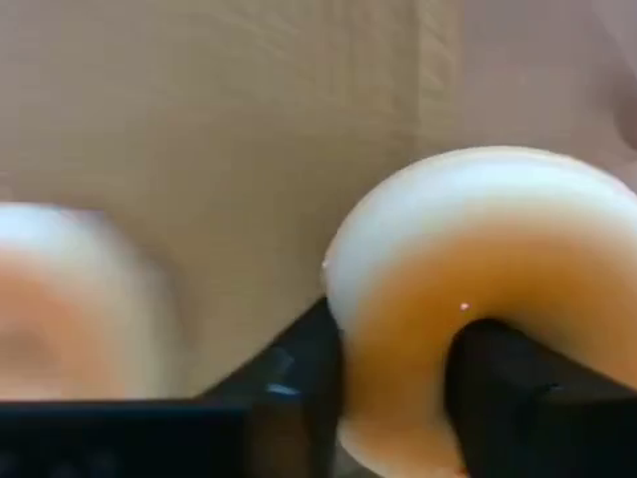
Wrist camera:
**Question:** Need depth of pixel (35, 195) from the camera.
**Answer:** Somewhere near 13.3cm.

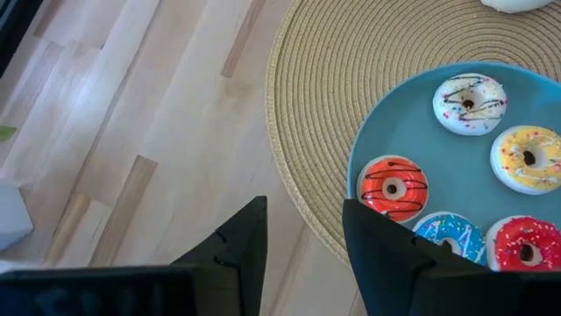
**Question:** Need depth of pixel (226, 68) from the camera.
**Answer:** Somewhere near 26.4cm.

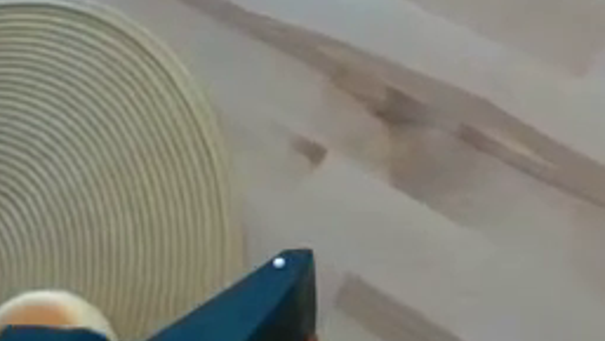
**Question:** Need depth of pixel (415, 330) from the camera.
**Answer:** Somewhere near 34.3cm.

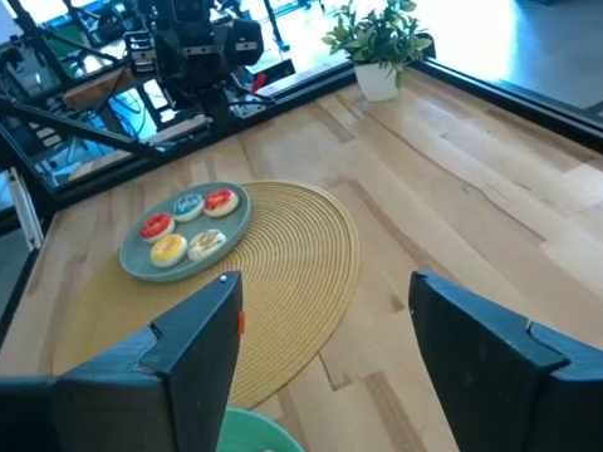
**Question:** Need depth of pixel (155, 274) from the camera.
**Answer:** Somewhere near 47.9cm.

